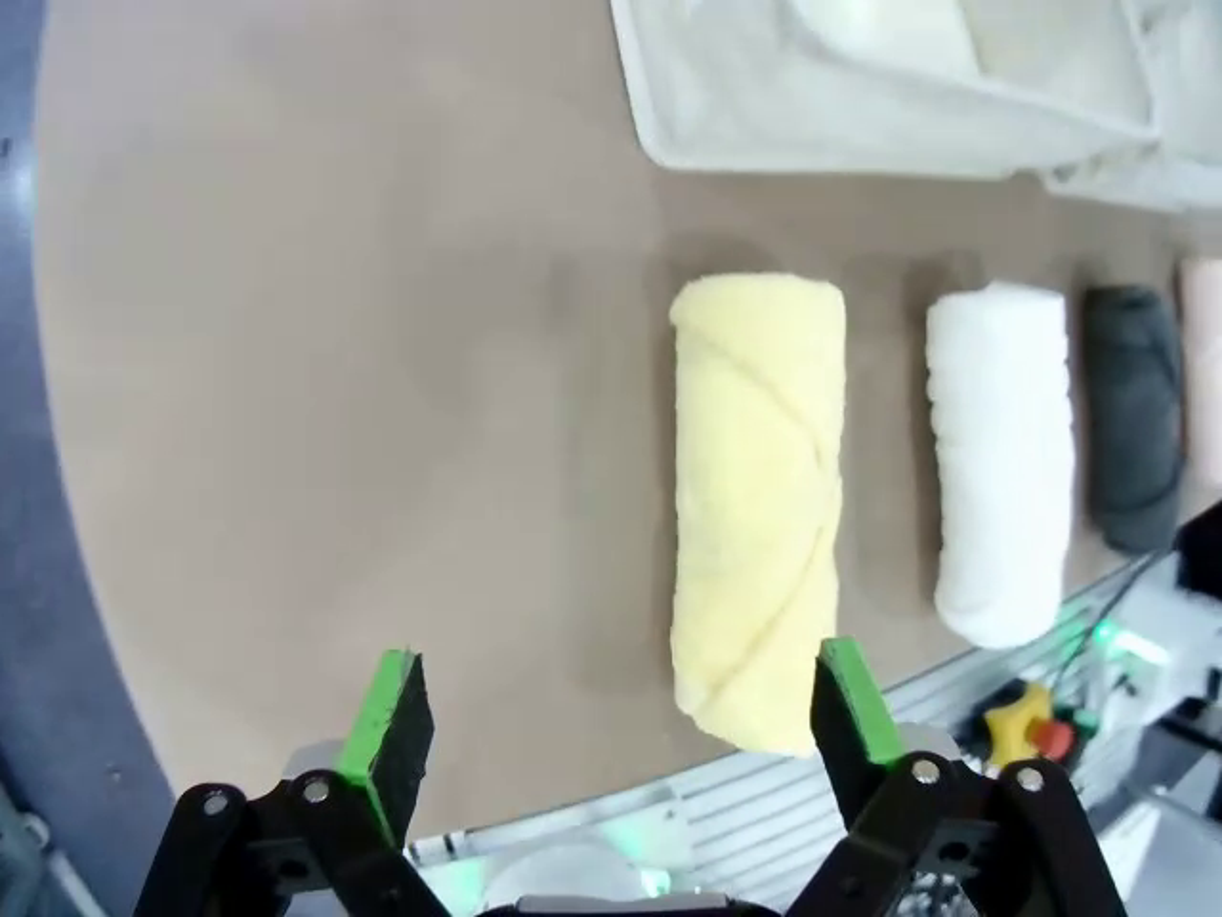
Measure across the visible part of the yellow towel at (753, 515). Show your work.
True size ≈ 7.5 cm
Opposite edges: (676, 515), (839, 515)
Size in the image = 839 − 676 = 163 px
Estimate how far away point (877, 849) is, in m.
0.075
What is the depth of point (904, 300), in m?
0.377
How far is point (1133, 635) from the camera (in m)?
0.698
